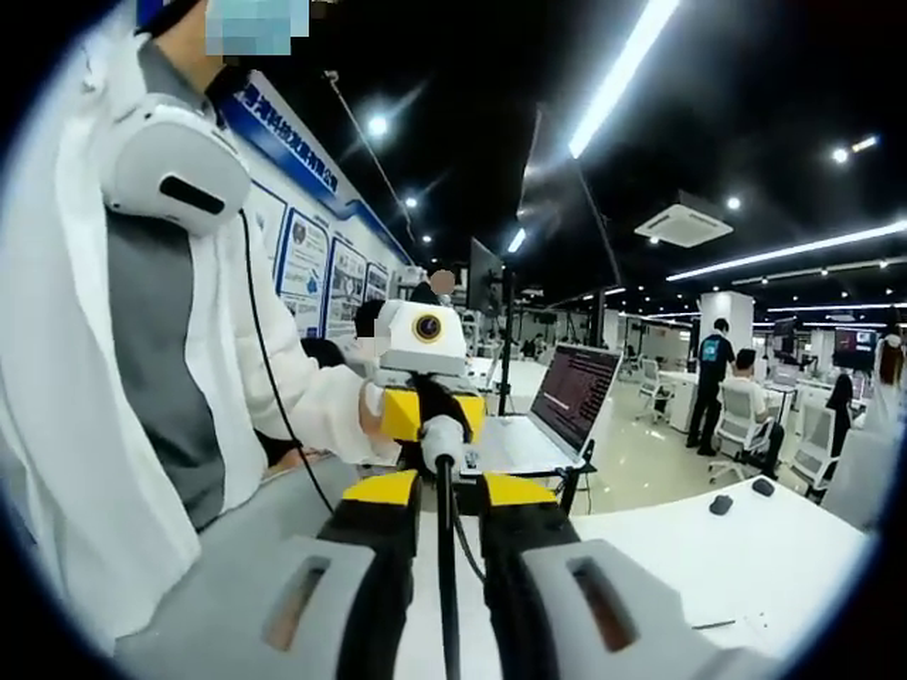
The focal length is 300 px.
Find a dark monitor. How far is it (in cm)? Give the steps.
Position in the image: (486, 268)
Endpoints: (484, 313), (487, 249)
Apparent span = sqrt((487 - 484)^2 + (313 - 249)^2) = 64 px
Real span: about 34.4 cm
Distance from the camera = focal length * real span / apparent span = 300 * 34.4 / 64 = 161.2 cm
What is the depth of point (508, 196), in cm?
339.1
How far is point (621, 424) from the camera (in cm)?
359.4
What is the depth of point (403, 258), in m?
4.585
